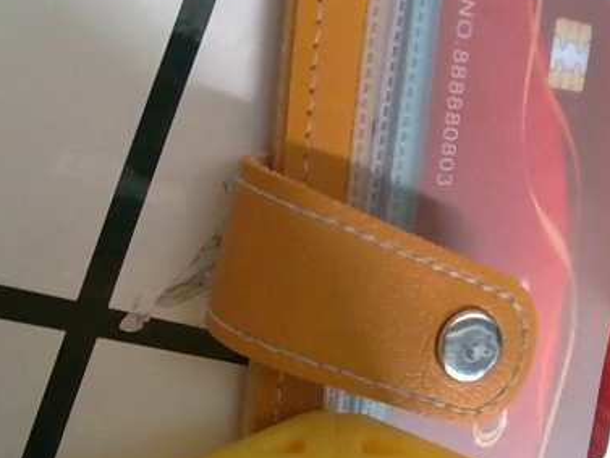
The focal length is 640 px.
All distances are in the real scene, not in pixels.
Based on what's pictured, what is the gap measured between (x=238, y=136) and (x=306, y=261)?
20 mm

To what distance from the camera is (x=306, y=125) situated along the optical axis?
84 millimetres

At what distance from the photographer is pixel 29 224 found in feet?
0.245

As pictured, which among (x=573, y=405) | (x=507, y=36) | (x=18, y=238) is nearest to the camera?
(x=18, y=238)

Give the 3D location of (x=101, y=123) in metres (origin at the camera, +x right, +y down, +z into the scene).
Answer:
(-0.024, -0.013, 0.077)

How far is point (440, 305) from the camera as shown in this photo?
3.21 inches

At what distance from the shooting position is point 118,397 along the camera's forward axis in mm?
84

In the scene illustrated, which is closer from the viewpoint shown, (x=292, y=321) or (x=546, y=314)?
(x=292, y=321)

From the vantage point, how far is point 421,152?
0.091 metres

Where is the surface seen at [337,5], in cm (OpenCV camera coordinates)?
(0.4, -2.9, 8.3)

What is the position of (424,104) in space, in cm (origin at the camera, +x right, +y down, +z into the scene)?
(1.7, -1.8, 9.0)

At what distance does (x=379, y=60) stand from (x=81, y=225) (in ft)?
0.145

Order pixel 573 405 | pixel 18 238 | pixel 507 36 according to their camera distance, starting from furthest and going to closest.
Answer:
pixel 573 405 → pixel 507 36 → pixel 18 238

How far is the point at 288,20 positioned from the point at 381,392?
0.050m

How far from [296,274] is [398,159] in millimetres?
24

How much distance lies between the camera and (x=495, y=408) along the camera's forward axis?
0.086m

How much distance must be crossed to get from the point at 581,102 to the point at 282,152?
5.4 cm

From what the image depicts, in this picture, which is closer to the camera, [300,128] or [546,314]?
[300,128]

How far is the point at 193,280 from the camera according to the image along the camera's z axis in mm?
86

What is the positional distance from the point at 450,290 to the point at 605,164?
0.049m

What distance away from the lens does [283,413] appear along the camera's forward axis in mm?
90

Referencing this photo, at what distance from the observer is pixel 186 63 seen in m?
0.080
